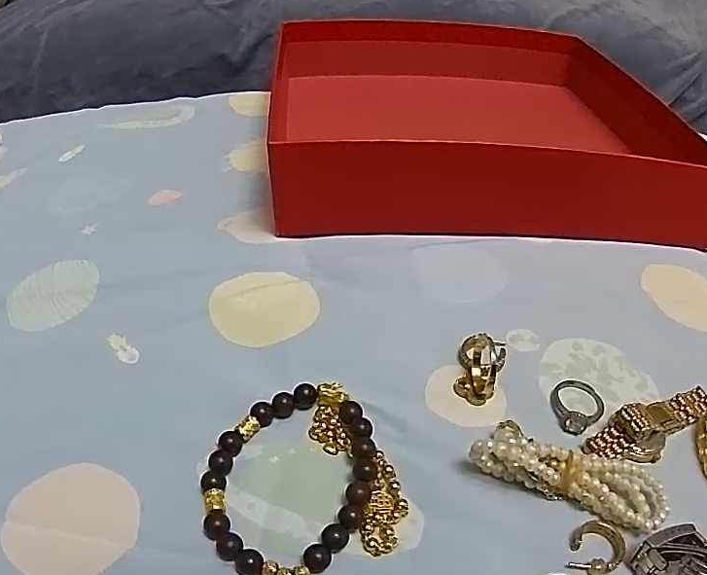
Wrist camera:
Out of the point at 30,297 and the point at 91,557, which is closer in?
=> The point at 91,557.
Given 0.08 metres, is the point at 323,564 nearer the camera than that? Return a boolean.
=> False
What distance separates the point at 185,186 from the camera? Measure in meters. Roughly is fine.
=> Looks like 0.33 metres.
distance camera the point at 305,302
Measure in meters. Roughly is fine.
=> Depth: 0.25 metres.
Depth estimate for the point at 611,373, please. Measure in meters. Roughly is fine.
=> Close to 0.22 metres.
